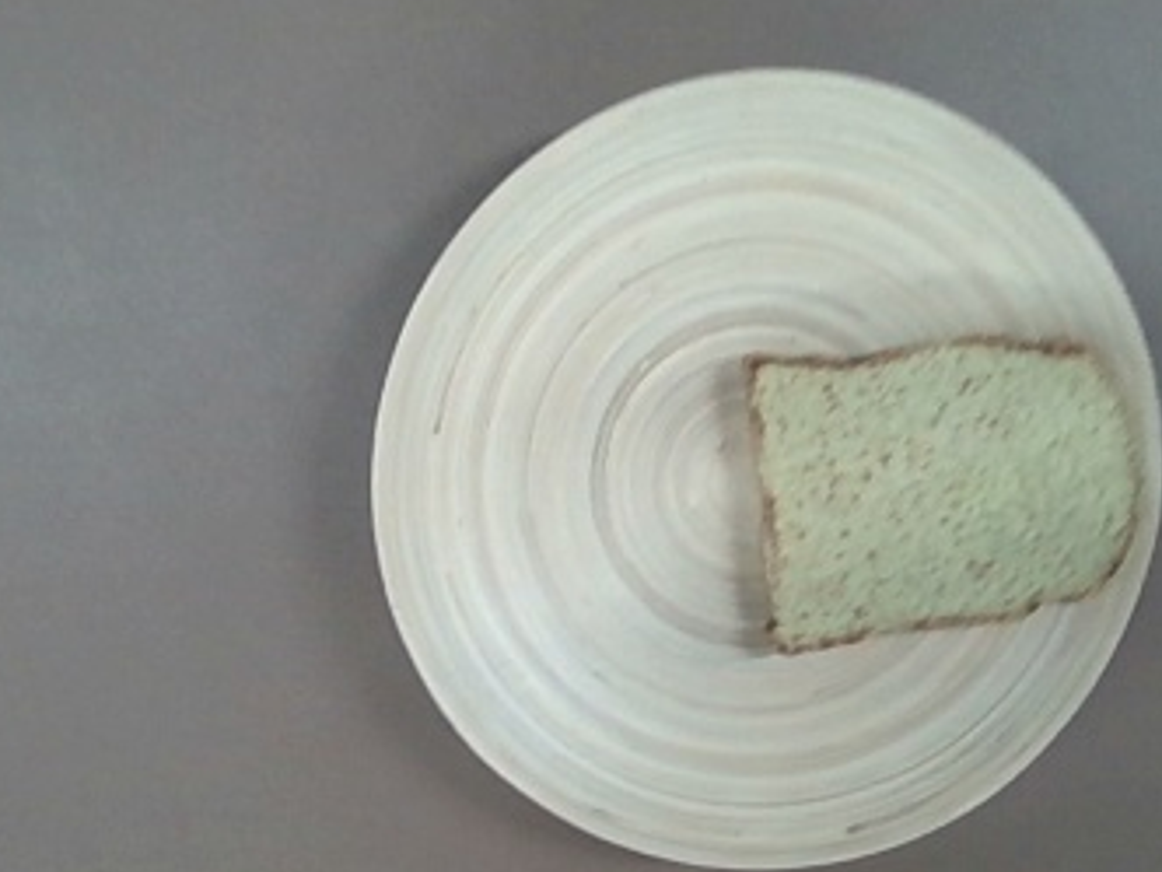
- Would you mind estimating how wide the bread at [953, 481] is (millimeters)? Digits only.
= 140
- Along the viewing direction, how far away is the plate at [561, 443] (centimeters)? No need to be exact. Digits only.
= 53
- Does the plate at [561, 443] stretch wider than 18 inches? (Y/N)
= N
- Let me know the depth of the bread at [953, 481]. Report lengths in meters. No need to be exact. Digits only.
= 0.52
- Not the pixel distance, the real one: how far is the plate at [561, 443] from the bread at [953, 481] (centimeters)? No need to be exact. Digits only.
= 15
